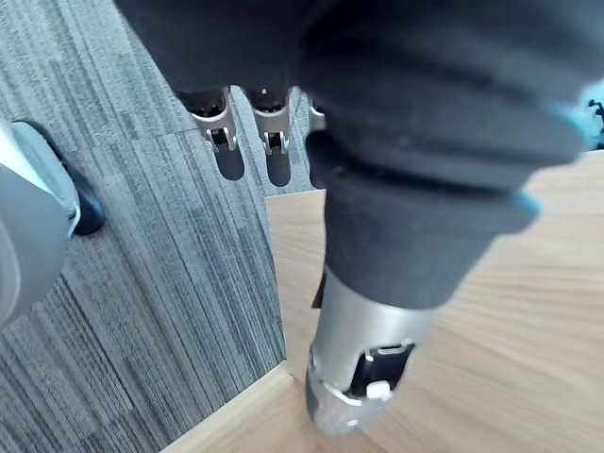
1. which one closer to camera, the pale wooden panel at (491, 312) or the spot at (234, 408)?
pale wooden panel at (491, 312)
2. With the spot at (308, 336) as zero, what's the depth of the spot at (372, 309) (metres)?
-0.518
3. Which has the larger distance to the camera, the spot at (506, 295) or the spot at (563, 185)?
spot at (506, 295)
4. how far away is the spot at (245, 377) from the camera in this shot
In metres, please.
0.673
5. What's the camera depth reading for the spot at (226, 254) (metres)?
0.633
